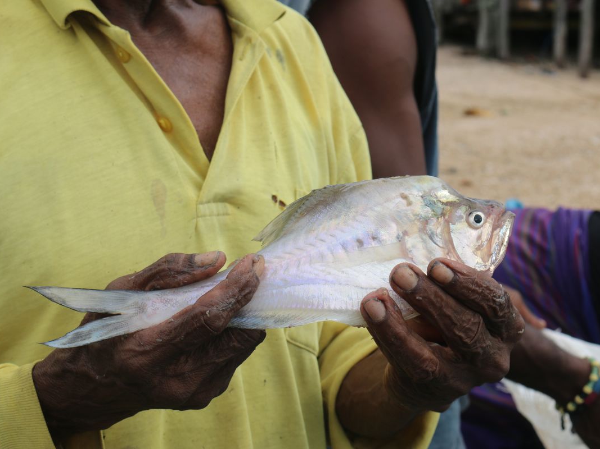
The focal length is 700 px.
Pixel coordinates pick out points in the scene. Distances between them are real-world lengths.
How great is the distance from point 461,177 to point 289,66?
5.78 m

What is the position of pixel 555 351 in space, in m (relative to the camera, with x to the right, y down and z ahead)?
(1.01, 0.50, 2.75)

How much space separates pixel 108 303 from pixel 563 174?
7064mm

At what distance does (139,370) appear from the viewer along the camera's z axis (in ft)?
3.80

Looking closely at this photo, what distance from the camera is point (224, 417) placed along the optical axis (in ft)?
4.80

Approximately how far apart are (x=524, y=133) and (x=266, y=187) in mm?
8105

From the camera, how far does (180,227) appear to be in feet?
4.71

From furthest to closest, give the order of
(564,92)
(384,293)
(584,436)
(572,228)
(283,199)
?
(564,92) → (572,228) → (584,436) → (283,199) → (384,293)

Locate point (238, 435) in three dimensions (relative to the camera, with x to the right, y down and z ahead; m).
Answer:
(-0.13, 0.44, 1.46)

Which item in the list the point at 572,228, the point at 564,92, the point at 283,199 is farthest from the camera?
the point at 564,92

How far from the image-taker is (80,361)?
3.98ft

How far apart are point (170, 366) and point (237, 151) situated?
525 mm

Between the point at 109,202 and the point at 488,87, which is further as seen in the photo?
the point at 488,87

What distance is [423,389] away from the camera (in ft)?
4.60

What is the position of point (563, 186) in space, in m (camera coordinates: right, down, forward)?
(2.69, -0.39, 7.12)

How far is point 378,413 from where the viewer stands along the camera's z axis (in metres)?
1.59

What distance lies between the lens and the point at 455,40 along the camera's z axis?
17.1 m

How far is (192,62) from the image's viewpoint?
1.64 m

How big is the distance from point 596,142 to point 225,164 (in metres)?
8.05

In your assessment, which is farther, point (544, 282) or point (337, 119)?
point (544, 282)

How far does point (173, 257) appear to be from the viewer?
1222 millimetres

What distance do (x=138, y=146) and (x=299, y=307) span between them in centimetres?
47

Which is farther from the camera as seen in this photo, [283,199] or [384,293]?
[283,199]
